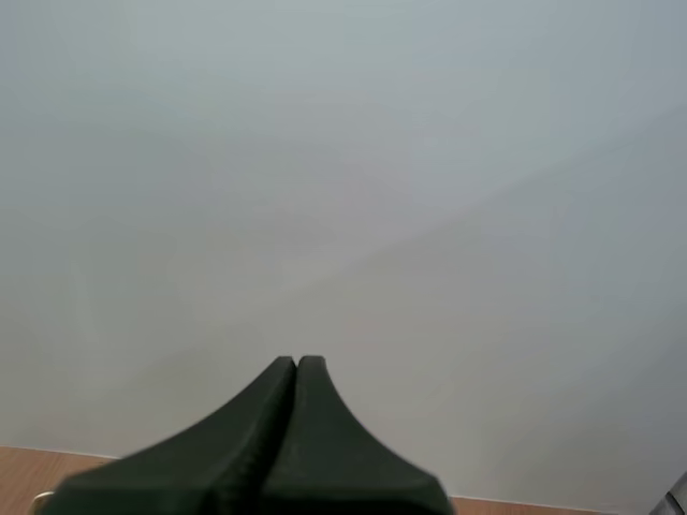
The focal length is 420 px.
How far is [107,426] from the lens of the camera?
0.49 m

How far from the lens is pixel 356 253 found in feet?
1.13

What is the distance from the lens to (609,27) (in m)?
0.25

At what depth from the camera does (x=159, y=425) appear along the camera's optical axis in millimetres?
486

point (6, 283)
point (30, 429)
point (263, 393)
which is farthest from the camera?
point (30, 429)

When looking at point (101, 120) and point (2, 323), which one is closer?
point (101, 120)

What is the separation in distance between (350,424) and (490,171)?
0.27 meters

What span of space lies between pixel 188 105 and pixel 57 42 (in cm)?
9.0

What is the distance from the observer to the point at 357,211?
32.5 centimetres

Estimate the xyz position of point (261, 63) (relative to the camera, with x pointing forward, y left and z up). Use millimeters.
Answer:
(272, 56, 130)

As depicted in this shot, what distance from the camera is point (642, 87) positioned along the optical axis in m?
0.27

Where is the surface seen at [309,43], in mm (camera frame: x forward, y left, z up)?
(264, 23, 139)

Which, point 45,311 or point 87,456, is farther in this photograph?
point 87,456

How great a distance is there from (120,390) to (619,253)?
0.51 meters

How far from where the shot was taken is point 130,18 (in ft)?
0.86

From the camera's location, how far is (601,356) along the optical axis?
38.8 cm

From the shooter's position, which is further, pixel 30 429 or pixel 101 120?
pixel 30 429

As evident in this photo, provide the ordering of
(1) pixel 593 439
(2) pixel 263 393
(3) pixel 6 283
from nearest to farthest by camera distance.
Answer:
(2) pixel 263 393 → (3) pixel 6 283 → (1) pixel 593 439

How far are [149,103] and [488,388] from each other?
39.2 centimetres

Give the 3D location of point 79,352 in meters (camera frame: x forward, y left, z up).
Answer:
(0.431, 0.278, -0.095)

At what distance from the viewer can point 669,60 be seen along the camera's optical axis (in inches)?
10.20

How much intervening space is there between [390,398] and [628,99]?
0.33 meters

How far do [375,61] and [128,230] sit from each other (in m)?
0.24
